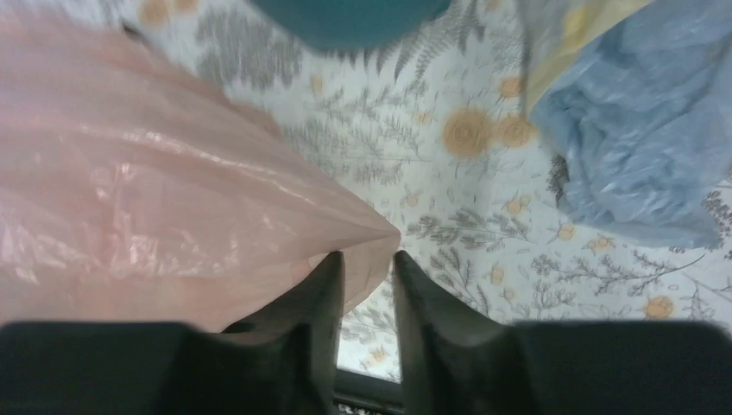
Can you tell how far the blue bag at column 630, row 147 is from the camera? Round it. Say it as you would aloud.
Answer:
Twenty-three centimetres
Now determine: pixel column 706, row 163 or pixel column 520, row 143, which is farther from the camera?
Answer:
Pixel column 520, row 143
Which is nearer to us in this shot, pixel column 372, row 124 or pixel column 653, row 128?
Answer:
Pixel column 653, row 128
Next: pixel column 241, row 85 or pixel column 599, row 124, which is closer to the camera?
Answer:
Pixel column 599, row 124
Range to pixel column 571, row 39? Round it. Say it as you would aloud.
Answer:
Twenty-two centimetres
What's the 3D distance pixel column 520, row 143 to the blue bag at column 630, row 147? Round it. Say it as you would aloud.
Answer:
Eleven centimetres
